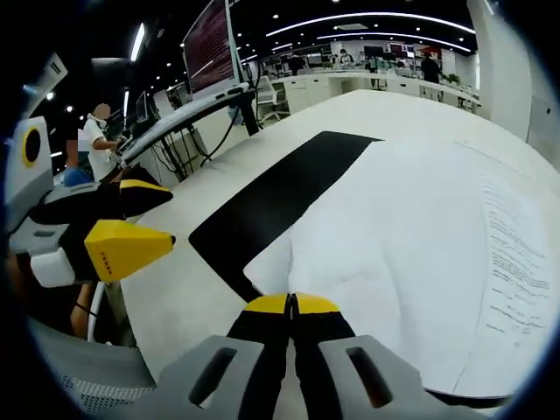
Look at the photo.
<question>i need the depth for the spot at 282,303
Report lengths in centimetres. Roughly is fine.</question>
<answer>~10 centimetres</answer>
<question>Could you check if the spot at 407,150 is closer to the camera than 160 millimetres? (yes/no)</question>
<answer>no</answer>
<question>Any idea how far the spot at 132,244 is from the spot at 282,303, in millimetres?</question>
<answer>~84 millimetres</answer>
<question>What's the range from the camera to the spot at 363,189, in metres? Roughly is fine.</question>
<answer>~0.19 metres</answer>
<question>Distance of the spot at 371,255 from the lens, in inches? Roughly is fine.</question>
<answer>~5 inches</answer>
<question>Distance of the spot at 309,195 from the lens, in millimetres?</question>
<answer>~207 millimetres</answer>
